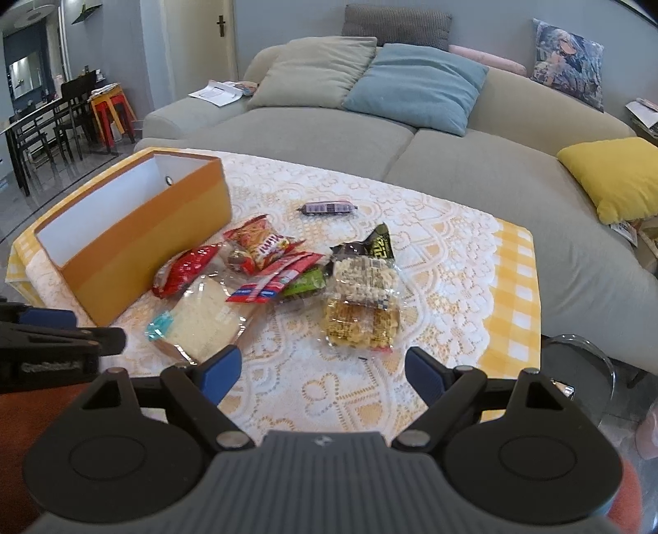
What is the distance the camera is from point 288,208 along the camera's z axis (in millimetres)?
530

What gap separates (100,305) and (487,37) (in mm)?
1549

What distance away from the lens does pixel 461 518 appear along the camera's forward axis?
0.033m

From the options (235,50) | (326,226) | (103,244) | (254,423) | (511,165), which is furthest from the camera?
(235,50)

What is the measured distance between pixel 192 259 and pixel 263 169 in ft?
1.194

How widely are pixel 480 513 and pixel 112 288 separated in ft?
1.382

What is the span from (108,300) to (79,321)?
0.089 metres

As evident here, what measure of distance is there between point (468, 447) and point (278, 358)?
286 mm

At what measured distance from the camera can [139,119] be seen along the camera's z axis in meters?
2.137

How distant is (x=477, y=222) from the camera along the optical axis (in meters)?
0.507

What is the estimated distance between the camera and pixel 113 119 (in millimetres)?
1990

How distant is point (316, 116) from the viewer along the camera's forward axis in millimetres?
921

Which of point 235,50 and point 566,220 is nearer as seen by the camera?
point 566,220

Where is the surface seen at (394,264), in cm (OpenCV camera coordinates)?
(8.8, -1.6, 38.5)

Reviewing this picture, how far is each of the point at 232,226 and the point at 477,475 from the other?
19.81 inches

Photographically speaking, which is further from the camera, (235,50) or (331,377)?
(235,50)

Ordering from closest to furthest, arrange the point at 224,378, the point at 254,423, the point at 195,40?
1. the point at 224,378
2. the point at 254,423
3. the point at 195,40

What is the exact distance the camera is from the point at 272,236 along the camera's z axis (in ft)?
1.356

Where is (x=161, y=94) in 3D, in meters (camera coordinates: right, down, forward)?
(-1.377, -1.541, 1.988)

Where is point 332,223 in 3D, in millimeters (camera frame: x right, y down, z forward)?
(11, -87, 496)

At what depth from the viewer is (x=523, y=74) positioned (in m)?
0.865

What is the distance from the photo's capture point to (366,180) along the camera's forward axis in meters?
0.606

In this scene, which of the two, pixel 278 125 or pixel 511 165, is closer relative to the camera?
pixel 511 165
